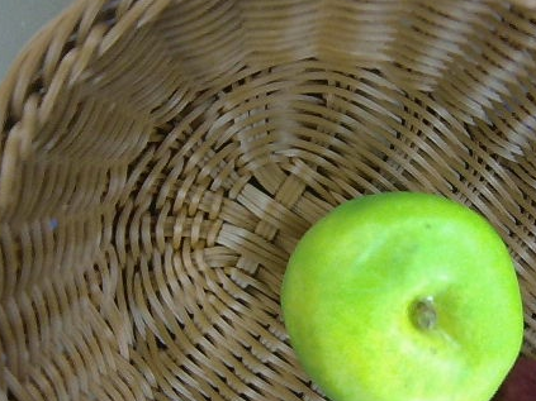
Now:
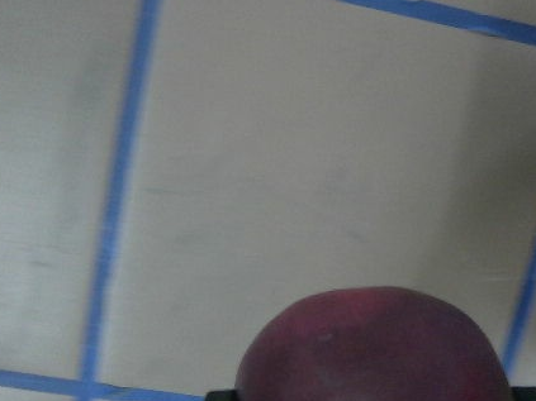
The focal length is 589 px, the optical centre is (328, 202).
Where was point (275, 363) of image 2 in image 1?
moved
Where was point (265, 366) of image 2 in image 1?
moved
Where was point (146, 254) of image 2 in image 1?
out of view
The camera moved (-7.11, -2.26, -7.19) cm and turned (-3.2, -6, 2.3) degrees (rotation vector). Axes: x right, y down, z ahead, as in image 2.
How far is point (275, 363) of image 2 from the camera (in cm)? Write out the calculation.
Match in image 1: it moved, so can't triangulate
Depth by eye ~ 14.5 cm
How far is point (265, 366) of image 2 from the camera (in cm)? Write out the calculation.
Match in image 1: it moved, so can't triangulate
Depth by eye ~ 14.6 cm
